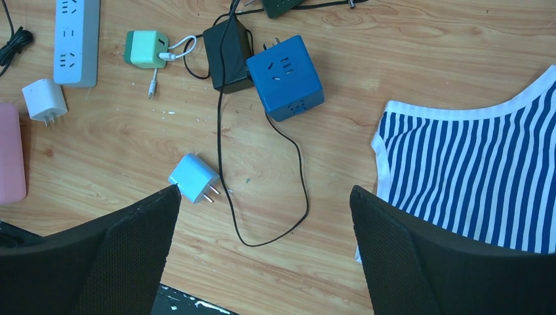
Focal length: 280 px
If the light-blue plug were turned to face away from the blue cube socket, which way would it face in the image, right or left?
left

To measure how far the black adapter is from the gripper, holding the tape's zero end at the gripper, which way would the tape run as seen from the camera, right or left?
left

Were the photo reflected across its horizontal midline, where would the light-blue plug end up, right or left?
left

If the gripper was sweeping rightward in the camera view to line up with the black adapter and stopped now, which describes its error, stopped short or overshot?
overshot

